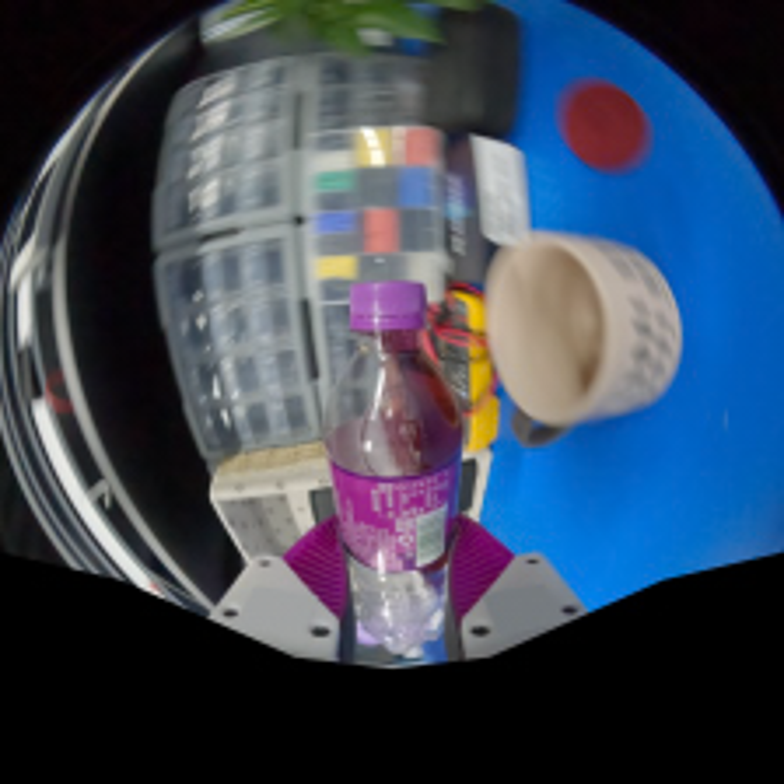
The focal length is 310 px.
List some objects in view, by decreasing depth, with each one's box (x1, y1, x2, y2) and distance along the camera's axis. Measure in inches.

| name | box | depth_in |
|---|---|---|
| white box | [210, 441, 494, 560] | 15.8 |
| yellow multimeter | [434, 290, 500, 452] | 12.3 |
| clear plastic organizer box | [158, 228, 318, 462] | 12.0 |
| beige mug | [486, 231, 682, 444] | 7.1 |

